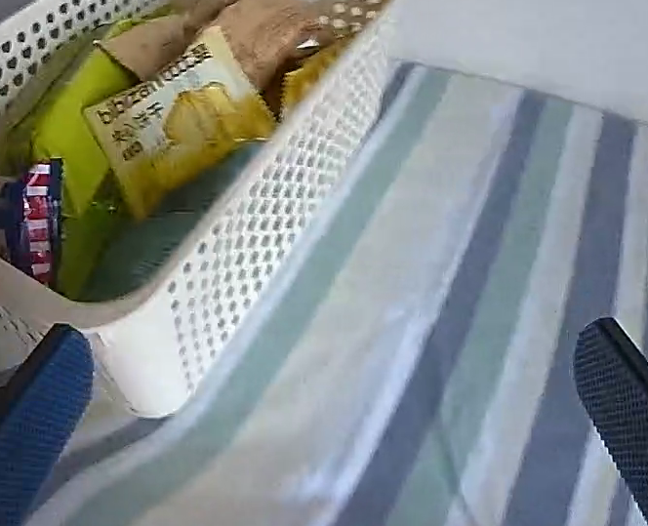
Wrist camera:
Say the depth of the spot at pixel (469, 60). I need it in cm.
I'd say 42.9 centimetres.
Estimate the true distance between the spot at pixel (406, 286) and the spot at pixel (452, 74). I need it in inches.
About 8.0 inches apart.
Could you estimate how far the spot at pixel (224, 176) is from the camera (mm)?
250 millimetres or so.
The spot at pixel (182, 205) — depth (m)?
Maybe 0.252 metres.
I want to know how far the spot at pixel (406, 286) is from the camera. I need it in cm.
31.3 centimetres or so.
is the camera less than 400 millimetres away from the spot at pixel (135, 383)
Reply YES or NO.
YES
